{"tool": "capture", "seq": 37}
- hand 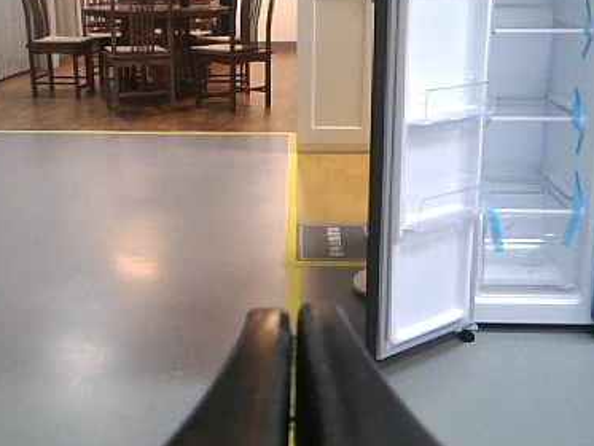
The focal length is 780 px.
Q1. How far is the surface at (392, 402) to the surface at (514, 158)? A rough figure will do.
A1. 9 feet.

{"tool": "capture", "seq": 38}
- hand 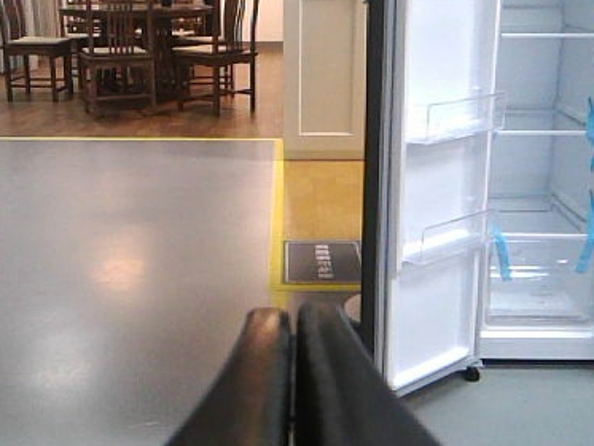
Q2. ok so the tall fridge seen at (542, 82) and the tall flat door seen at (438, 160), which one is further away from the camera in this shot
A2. The tall fridge.

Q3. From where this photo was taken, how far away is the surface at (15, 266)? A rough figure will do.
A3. 9 feet.

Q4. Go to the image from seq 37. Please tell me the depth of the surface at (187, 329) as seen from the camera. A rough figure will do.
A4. 8 feet.

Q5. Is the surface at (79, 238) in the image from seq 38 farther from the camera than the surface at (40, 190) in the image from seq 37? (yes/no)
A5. No.

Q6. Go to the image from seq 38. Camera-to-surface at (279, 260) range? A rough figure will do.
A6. 9 feet.

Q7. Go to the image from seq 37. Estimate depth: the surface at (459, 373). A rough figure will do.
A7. 7 feet.

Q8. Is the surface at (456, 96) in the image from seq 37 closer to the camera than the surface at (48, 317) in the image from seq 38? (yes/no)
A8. Yes.

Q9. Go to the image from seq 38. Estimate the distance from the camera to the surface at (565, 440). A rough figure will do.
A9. 6 feet.

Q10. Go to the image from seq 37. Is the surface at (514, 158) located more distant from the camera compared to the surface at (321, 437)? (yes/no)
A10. Yes.

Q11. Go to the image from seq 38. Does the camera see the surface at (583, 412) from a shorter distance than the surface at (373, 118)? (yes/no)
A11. No.

